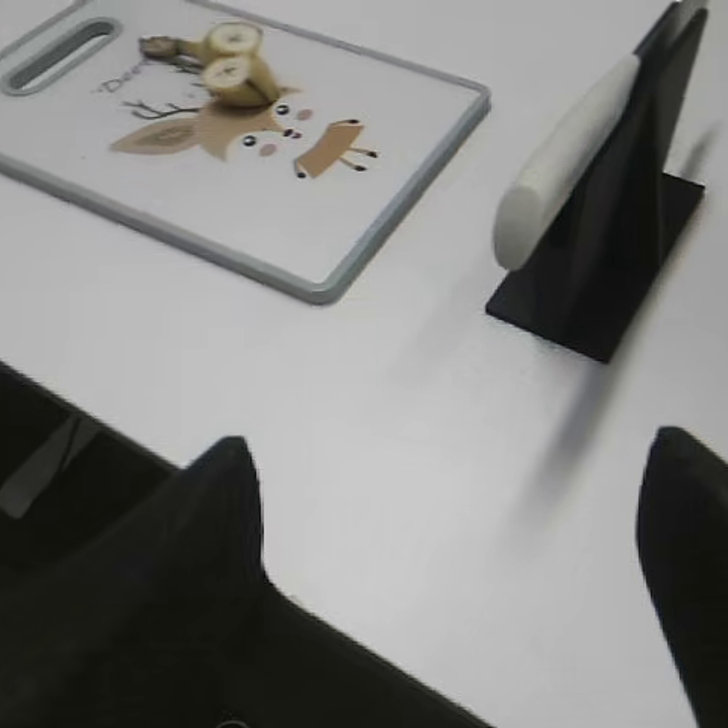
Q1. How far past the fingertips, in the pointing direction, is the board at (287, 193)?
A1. About 41.5 cm

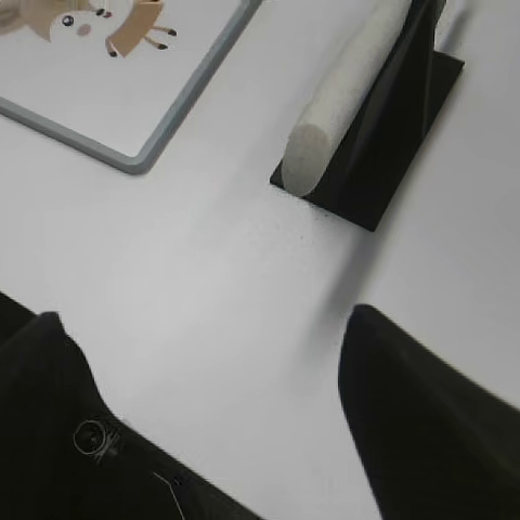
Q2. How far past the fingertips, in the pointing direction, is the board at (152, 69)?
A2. About 44.4 cm

